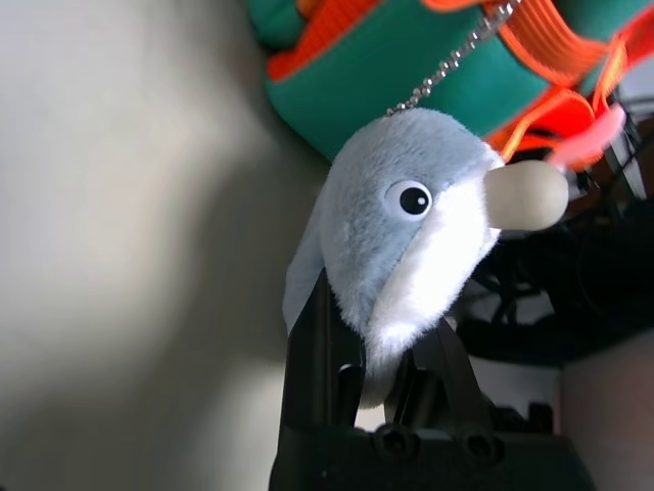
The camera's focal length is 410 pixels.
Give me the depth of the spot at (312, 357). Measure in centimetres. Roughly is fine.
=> 8
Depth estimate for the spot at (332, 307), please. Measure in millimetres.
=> 96
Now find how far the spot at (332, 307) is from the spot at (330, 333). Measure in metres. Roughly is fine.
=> 0.01
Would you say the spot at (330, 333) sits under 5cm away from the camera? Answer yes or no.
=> No.
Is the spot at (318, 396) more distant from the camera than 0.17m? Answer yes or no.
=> No.
